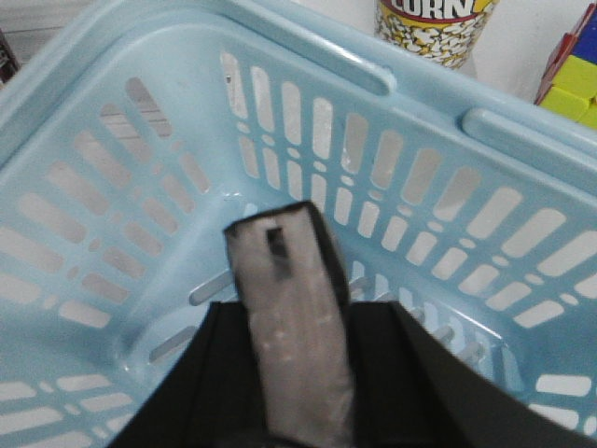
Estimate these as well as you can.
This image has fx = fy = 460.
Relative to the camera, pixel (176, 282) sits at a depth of 0.340 m.
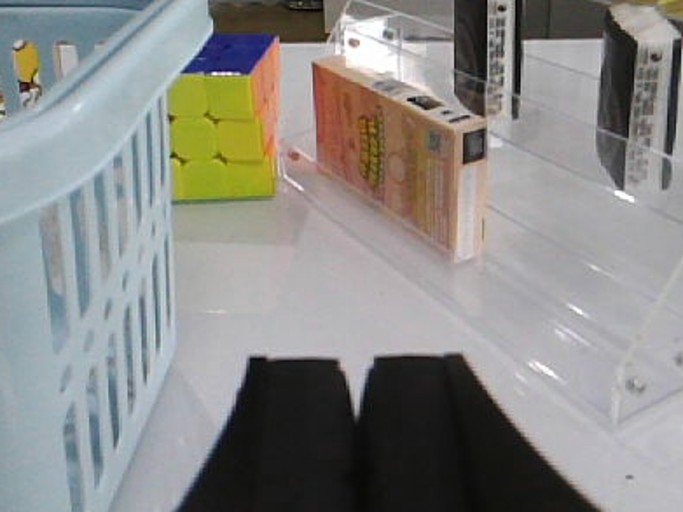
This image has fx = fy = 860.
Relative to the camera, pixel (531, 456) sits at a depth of 0.091 m.
